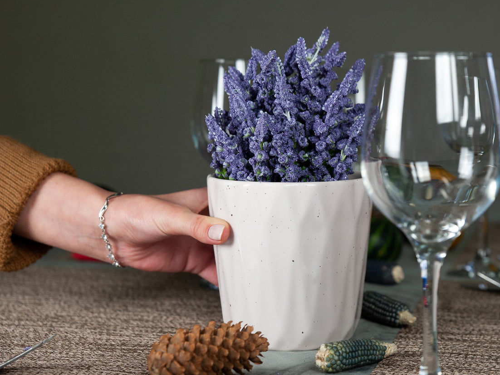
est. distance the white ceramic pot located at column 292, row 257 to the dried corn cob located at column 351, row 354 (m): 0.079
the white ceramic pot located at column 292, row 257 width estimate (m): 0.120
